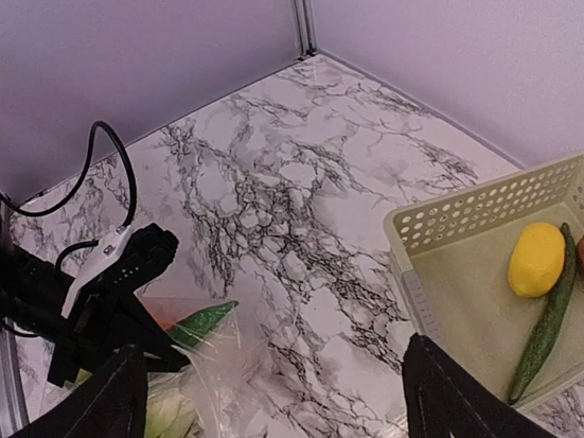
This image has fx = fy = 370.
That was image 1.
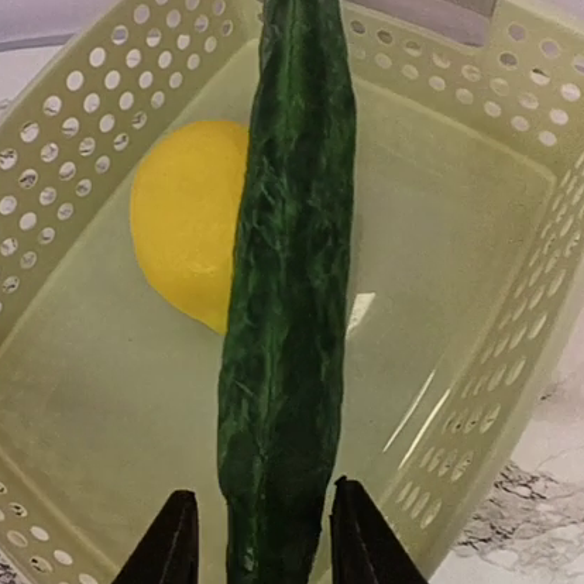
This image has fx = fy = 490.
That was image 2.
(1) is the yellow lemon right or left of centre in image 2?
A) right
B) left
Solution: B) left
